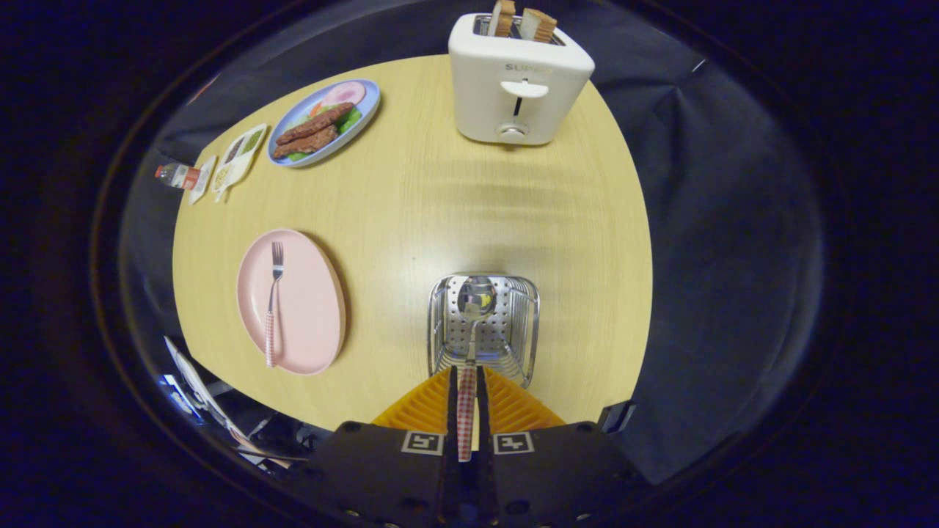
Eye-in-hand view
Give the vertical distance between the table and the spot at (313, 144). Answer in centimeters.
5.0

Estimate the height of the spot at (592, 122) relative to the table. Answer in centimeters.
0.0

